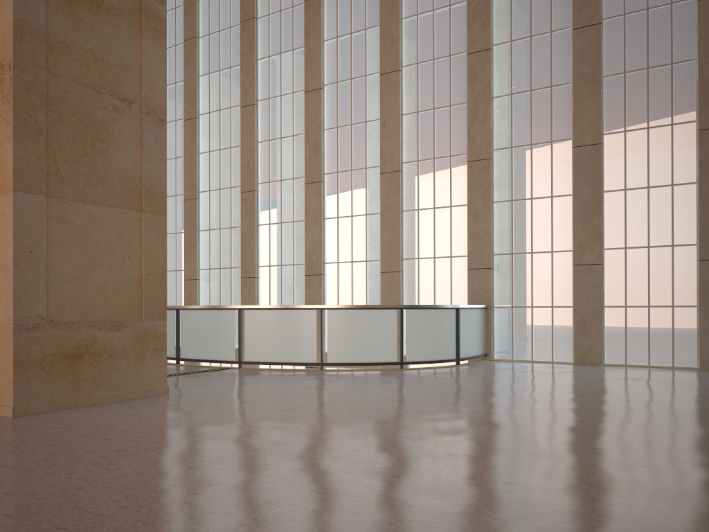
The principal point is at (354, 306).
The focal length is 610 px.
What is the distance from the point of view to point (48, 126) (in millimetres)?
10055

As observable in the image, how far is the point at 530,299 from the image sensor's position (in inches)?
748

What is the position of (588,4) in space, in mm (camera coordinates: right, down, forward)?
(6860, -8852, 17986)

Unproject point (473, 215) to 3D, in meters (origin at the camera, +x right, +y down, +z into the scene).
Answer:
(3.87, -2.93, 19.84)

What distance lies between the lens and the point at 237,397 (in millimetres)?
11611

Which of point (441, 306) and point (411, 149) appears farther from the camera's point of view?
point (411, 149)

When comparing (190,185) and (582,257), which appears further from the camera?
(190,185)

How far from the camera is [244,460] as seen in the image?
6785 mm

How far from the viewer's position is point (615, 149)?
17.7 meters

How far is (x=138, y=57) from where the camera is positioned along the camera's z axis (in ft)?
38.0

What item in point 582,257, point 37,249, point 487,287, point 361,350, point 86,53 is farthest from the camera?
point 487,287

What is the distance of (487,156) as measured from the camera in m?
19.6

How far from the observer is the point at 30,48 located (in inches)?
385

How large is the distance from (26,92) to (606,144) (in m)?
15.0

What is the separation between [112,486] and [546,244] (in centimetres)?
1574

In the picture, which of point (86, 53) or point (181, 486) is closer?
point (181, 486)

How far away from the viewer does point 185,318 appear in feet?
59.5

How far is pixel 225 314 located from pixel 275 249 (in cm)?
749

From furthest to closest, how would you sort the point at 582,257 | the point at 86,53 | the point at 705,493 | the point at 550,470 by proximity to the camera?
the point at 582,257 → the point at 86,53 → the point at 550,470 → the point at 705,493

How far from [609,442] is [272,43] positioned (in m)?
21.8

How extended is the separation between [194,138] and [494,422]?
2169 cm

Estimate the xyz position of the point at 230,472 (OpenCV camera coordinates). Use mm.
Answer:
(-1271, 1705, 6299)

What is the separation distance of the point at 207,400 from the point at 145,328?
1.89 m
